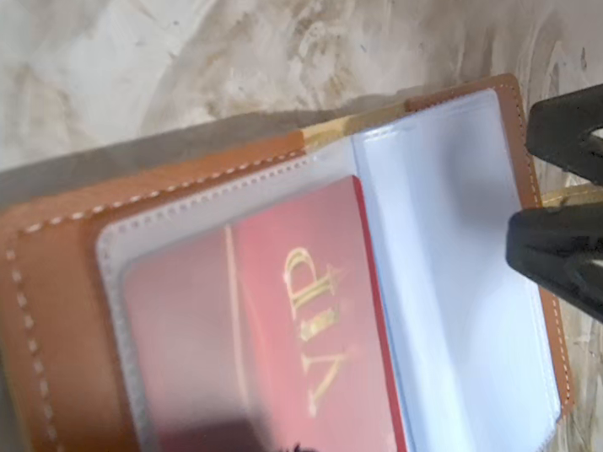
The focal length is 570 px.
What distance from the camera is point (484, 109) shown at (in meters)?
0.159

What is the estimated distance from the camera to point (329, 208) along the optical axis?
11.1 cm

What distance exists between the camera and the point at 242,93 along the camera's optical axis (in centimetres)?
11.0

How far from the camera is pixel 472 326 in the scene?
0.148 meters

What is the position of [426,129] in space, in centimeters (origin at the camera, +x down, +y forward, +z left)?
(-2.3, 13.8, -3.1)

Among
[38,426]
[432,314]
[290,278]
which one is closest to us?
[38,426]

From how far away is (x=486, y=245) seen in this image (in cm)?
15.5

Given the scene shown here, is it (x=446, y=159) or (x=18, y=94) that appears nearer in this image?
(x=18, y=94)

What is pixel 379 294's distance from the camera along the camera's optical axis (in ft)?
0.403

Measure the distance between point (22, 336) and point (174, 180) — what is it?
2.9 cm

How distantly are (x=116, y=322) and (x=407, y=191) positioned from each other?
0.074 metres

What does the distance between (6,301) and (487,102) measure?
0.132m

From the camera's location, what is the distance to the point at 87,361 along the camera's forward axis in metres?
0.080

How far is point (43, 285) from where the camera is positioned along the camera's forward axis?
76 mm

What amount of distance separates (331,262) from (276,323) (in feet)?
0.056

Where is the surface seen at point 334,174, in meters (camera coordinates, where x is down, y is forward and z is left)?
(-0.010, 0.113, -0.006)

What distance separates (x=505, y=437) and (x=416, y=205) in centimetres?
6.8

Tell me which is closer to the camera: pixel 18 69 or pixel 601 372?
pixel 18 69

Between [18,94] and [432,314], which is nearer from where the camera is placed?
[18,94]

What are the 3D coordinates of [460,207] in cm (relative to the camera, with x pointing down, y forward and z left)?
(-0.5, 14.7, -4.1)

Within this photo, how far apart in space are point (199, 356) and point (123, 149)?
3.3 cm

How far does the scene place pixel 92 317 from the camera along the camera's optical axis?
3.14 inches

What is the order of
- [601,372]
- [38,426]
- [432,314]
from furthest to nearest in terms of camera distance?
1. [601,372]
2. [432,314]
3. [38,426]
